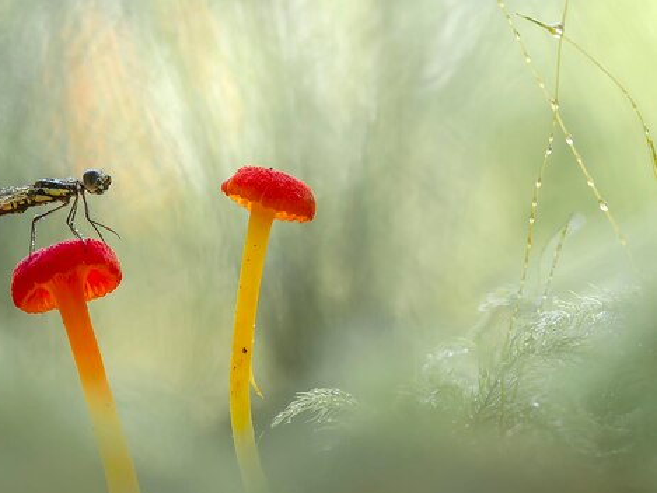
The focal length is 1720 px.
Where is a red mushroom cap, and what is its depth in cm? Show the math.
Pixel: (65, 273)
Opposite edges: (11, 289), (116, 259)
Apparent size = √((116 − 11)² + (289 − 259)²) = 109 px
Actual size ≈ 1.1 cm
Distance from the camera = focal length × actual size ÷ apparent size = 1720 × 1.1 ÷ 109 = 17.4 cm
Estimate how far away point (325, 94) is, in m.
0.257
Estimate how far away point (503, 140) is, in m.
0.240
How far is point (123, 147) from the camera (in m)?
0.271
